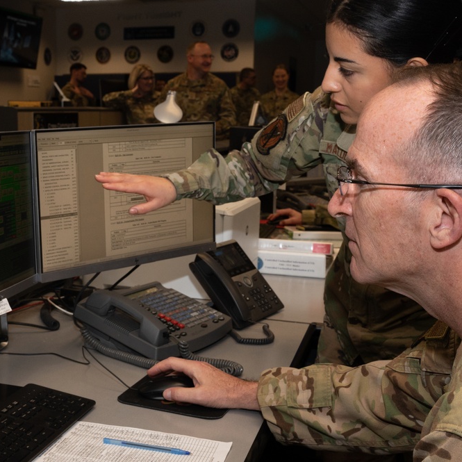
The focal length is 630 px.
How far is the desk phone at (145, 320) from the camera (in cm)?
140.5
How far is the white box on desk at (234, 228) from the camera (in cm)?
191.7
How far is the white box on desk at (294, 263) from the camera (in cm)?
204.3
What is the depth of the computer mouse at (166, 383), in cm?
115.6
